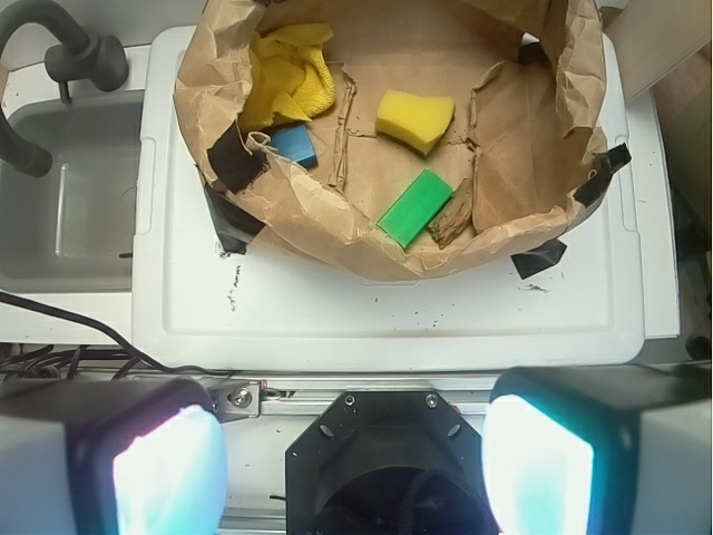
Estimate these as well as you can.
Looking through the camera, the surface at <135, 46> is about thirty-three centimetres away.
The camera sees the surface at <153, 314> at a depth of twenty-nine centimetres.
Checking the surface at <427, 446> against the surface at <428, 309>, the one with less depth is the surface at <427, 446>.
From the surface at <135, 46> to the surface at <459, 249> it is thirty-six centimetres.
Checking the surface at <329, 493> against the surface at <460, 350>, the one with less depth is the surface at <329, 493>.
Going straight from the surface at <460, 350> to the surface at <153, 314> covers twenty-four centimetres.
